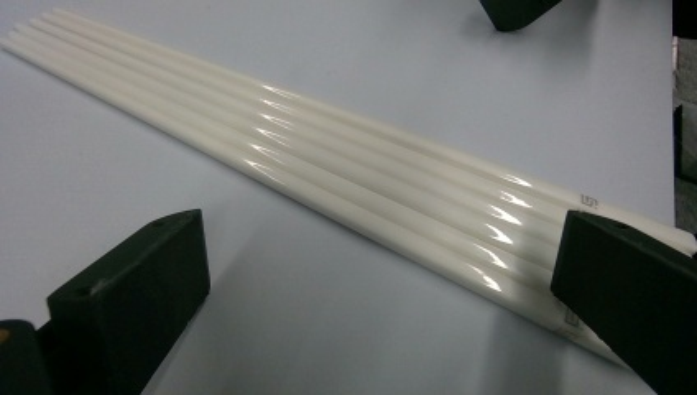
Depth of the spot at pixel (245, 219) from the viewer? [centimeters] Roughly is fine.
Around 11 cm.

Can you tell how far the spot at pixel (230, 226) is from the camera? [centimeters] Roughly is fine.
It's 11 cm away.

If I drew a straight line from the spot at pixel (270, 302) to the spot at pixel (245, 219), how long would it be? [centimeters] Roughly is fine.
It comes to 3 cm.

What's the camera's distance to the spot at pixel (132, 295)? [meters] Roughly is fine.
Somewhere near 0.06 m.

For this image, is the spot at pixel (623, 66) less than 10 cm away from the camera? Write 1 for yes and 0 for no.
0

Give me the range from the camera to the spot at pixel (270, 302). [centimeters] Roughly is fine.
10 cm from the camera.

